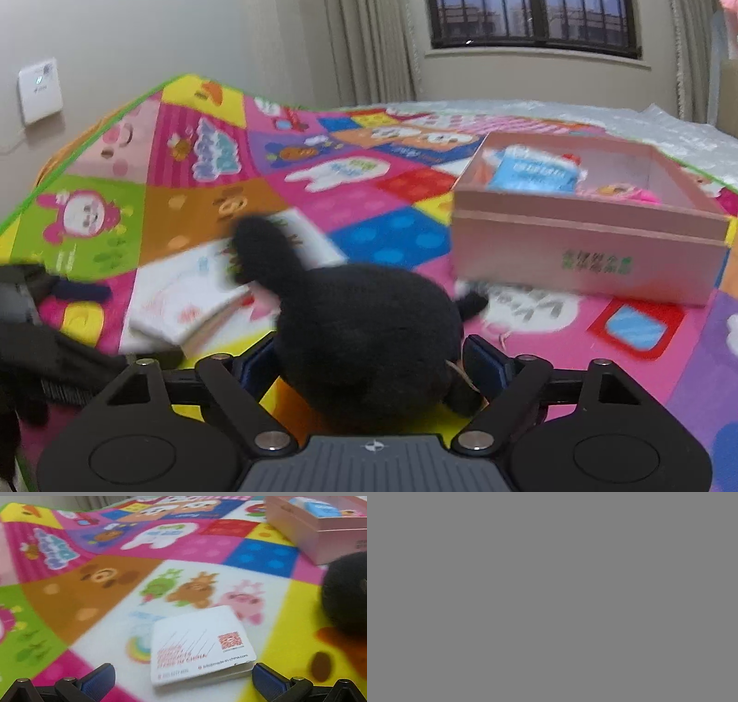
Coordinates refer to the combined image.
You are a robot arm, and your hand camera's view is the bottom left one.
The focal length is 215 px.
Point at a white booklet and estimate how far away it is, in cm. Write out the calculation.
Position in the image: (199, 643)
Opposite edges: (151, 654), (245, 631)
Span in pixels = sqrt((245 - 151)^2 + (654 - 631)^2) = 97 px
Physical span ≈ 7.9 cm
Distance = focal length * physical span / span in pixels = 215 * 7.9 / 97 = 17.5 cm
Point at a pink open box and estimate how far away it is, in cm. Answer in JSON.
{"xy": [353, 539], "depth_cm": 21.3}
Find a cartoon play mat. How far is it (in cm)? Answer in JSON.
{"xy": [96, 584], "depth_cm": 32.7}
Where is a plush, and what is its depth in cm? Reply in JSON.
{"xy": [362, 590], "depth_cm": 12.1}
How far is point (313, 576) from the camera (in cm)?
22.6
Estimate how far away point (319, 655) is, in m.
0.145
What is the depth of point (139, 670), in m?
0.180
